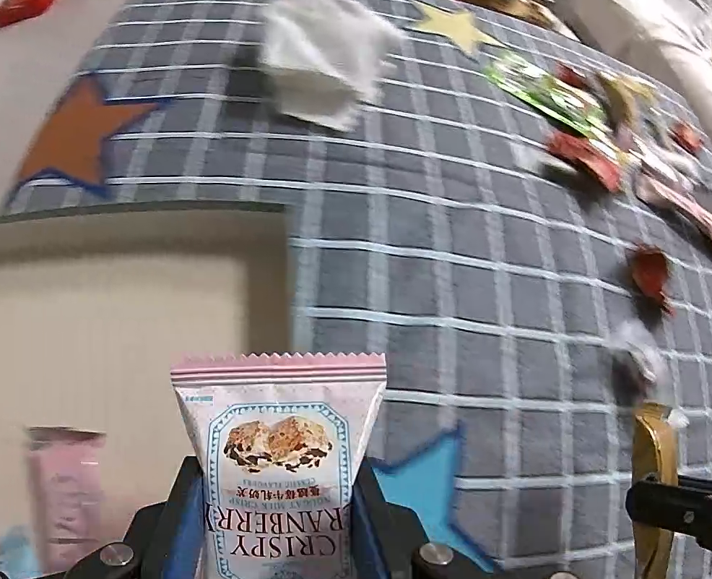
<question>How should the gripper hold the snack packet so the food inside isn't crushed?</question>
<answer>Gently, with a light grip</answer>
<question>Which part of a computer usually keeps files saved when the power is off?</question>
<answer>The storage drive</answer>
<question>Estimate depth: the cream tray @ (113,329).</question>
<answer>21.1 cm</answer>
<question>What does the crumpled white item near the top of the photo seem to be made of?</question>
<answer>It seems to be made of soft cloth or tissue.</answer>
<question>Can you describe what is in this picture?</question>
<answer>A gripper holds a pink and white snack packet over a grey checked cloth with star shapes, next to a cream box and some scattered wrappers.</answer>
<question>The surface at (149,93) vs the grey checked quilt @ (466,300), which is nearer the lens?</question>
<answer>The grey checked quilt @ (466,300)</answer>
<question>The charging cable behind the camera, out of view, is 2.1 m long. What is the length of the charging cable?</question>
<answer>The charging cable is 2.1 m long.</answer>
